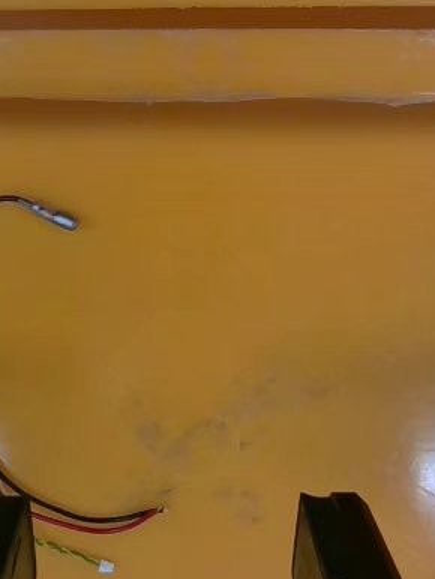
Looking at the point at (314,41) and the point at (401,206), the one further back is the point at (401,206).
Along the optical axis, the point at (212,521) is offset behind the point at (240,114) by 6cm.
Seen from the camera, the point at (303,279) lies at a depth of 22cm.
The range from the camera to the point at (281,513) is 26cm.
